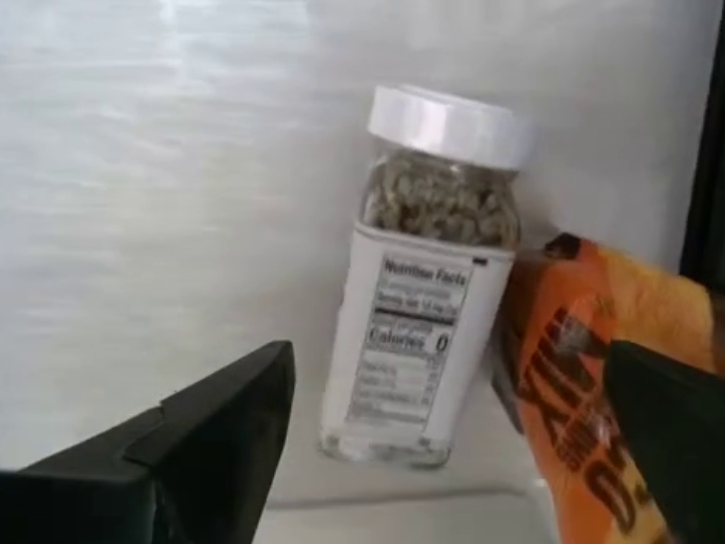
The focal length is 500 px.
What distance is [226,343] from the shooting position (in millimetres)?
186

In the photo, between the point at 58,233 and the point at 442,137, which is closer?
the point at 442,137

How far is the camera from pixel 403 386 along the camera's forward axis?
0.455 ft

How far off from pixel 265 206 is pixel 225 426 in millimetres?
102

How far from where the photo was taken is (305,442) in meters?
0.204

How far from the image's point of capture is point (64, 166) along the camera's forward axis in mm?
162

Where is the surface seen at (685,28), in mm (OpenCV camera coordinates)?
(99, -75, 146)

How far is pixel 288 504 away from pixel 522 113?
0.599 feet

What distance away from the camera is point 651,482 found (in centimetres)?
8.7

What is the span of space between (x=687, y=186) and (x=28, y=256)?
0.733 feet

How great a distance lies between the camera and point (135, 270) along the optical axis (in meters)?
0.175

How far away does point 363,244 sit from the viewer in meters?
0.125

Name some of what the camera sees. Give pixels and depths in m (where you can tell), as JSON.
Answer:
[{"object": "orange packet", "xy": [563, 391]}, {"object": "white-lidded jar", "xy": [423, 337], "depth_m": 0.133}]

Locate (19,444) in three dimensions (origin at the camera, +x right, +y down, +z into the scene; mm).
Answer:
(-131, 66, 202)

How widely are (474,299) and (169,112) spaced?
106 millimetres

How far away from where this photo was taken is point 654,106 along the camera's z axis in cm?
15.5

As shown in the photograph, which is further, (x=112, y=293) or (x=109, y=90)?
(x=112, y=293)

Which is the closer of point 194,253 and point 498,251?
point 498,251
